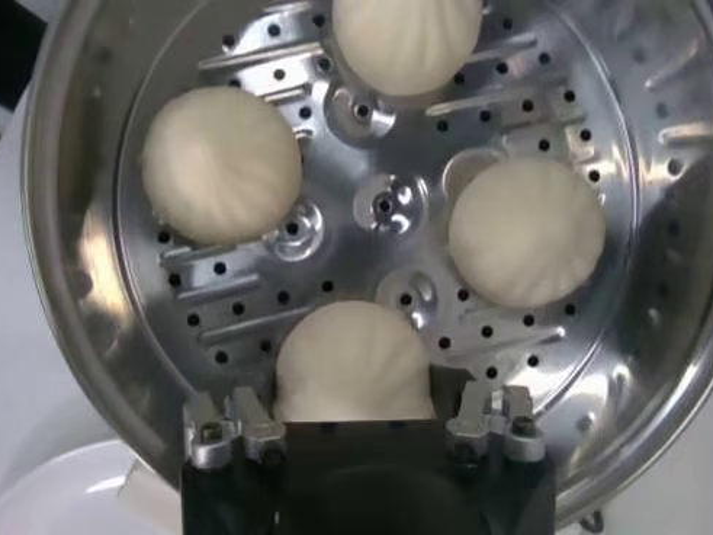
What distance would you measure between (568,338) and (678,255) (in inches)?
2.52

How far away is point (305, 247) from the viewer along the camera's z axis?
0.251 metres

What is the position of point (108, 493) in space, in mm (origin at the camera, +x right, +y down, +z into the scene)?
(-202, 183, 376)

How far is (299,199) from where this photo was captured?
0.251 meters

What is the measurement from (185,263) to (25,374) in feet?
0.803

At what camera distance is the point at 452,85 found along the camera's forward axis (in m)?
0.252

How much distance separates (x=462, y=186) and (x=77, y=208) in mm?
182

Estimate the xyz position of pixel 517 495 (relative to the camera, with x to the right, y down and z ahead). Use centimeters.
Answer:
(4.4, 6.3, 13.1)

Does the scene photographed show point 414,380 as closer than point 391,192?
Yes

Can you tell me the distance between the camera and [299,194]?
0.824ft

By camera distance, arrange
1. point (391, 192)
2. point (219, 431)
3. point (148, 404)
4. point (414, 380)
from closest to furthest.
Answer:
point (219, 431) < point (148, 404) < point (414, 380) < point (391, 192)

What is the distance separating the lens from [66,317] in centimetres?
17.4

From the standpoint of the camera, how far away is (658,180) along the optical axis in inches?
9.36

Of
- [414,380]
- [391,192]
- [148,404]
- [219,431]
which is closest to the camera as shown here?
[219,431]

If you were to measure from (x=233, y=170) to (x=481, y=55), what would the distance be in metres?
0.146

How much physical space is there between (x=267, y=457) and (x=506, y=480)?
70mm

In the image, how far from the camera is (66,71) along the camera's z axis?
0.601 feet

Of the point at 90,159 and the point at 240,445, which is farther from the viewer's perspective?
the point at 90,159

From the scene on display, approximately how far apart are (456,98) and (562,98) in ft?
0.182

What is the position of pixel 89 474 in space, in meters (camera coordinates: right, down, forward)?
(-0.213, 0.165, 0.368)

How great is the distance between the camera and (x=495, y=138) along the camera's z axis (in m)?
0.251

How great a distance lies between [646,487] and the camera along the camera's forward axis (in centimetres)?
42.8

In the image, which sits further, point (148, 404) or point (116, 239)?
point (116, 239)
